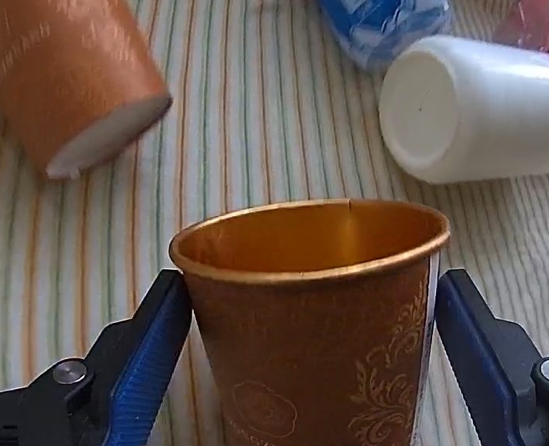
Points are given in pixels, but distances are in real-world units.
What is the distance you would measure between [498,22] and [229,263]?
334mm

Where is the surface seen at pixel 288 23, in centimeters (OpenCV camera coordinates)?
(0.7, -11.0, 24.5)

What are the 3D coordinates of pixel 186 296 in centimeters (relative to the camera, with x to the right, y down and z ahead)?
(-2.2, 1.9, 11.9)

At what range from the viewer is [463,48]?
0.191 meters

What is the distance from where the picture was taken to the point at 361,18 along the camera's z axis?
214 millimetres

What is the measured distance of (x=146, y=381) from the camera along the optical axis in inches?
3.63

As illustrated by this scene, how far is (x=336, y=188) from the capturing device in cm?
21.7

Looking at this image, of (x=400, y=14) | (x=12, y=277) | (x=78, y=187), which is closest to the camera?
(x=12, y=277)

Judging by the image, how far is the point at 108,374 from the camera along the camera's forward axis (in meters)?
0.084

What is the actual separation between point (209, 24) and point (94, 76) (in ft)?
0.366

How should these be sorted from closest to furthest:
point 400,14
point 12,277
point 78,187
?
point 12,277 → point 78,187 → point 400,14

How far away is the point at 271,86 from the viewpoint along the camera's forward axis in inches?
8.84

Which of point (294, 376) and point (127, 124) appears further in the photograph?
point (127, 124)

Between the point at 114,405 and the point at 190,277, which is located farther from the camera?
the point at 190,277

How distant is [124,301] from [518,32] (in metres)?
0.299

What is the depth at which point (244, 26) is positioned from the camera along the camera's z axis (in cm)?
23.2

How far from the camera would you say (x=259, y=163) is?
8.10 inches

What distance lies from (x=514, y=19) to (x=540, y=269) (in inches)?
7.16

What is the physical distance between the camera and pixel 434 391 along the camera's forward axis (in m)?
0.195

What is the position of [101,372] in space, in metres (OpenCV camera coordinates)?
(-0.033, 0.030, 0.085)

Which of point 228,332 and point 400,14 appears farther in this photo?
point 400,14

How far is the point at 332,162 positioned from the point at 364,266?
0.136 meters

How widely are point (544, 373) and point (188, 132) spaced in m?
0.164
